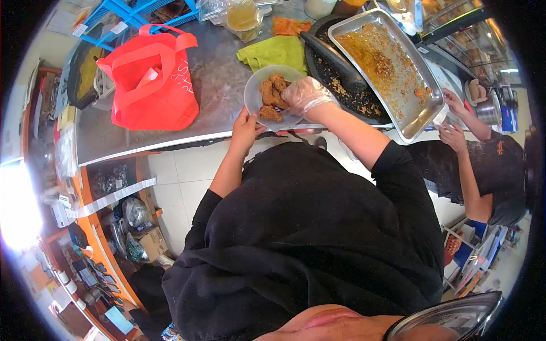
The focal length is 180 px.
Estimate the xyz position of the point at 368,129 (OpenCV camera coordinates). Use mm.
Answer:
(225, -90, 346)

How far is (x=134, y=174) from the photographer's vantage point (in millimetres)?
1181

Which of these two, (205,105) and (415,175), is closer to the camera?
(415,175)

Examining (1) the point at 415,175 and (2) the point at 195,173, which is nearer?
(1) the point at 415,175

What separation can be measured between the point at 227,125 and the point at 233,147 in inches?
5.26

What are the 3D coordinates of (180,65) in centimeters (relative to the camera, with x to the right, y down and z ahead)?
(-19.9, -23.4, 30.9)

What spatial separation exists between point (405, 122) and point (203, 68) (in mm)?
649

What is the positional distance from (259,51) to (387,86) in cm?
39.9

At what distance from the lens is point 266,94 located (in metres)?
0.449

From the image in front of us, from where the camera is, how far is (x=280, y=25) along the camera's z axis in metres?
0.424

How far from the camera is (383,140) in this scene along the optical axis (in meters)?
0.341

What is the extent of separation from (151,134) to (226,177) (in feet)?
1.163

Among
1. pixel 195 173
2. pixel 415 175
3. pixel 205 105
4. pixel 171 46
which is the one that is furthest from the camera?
pixel 195 173

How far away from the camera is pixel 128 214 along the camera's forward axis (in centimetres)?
112.9

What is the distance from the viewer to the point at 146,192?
3.957ft

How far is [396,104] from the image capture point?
0.396 metres

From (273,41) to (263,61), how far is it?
0.098m

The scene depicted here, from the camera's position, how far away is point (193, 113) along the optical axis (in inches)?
17.55

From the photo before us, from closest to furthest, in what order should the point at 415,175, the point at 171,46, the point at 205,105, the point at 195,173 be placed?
1. the point at 171,46
2. the point at 415,175
3. the point at 205,105
4. the point at 195,173

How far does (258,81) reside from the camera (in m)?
0.443

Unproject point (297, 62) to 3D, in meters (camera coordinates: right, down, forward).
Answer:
(0.082, -0.305, 0.433)

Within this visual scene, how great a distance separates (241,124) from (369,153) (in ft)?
0.979

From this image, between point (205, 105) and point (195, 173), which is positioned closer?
point (205, 105)
